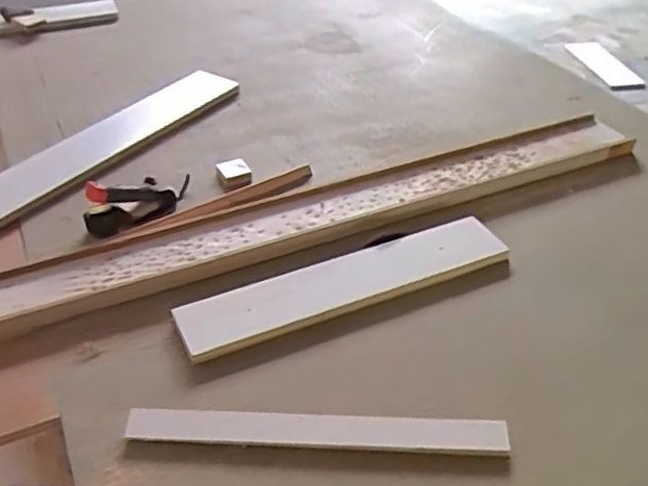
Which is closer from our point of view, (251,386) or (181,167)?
(251,386)

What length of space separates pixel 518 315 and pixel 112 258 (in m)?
0.585

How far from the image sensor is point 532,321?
92.3 cm

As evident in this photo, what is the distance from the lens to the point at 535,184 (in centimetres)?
114.7

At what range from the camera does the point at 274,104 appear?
1.355 metres

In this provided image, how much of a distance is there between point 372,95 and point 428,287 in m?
0.548

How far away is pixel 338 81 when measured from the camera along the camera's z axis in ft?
4.622

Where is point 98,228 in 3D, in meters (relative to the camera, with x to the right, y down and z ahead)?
(-0.368, -0.024, 1.052)

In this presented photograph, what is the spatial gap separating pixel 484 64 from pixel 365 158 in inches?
17.71

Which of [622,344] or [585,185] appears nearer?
[622,344]

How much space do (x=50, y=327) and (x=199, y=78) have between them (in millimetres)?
691

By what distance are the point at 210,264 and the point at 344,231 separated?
21.7cm

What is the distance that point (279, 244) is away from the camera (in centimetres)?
99.8

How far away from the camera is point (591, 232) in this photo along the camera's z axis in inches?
41.44

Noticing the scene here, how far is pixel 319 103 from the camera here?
1369 millimetres

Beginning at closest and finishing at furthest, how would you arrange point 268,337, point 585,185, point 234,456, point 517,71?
point 234,456 < point 268,337 < point 585,185 < point 517,71

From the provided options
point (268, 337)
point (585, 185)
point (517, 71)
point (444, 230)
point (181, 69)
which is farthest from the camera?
point (181, 69)

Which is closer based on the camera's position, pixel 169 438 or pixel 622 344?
pixel 169 438

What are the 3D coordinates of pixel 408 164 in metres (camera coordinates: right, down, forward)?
(0.145, -0.135, 1.161)

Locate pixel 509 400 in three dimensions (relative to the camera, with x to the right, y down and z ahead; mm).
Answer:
(219, 187, 812)

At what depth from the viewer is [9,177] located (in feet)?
3.723

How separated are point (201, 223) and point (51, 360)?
315 mm

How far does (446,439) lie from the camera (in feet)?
2.495
